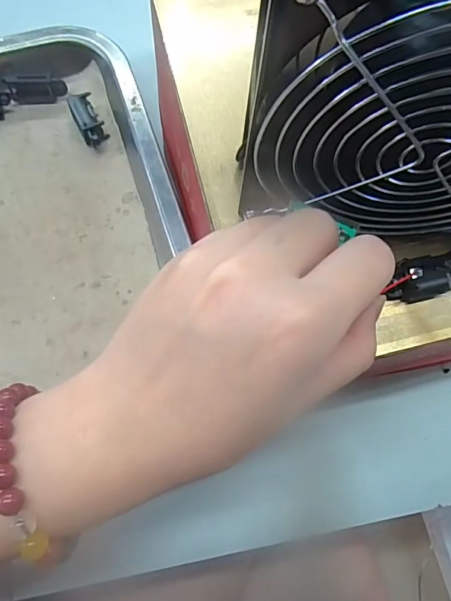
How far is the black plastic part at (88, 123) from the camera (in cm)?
27.4
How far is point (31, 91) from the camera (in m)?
0.27
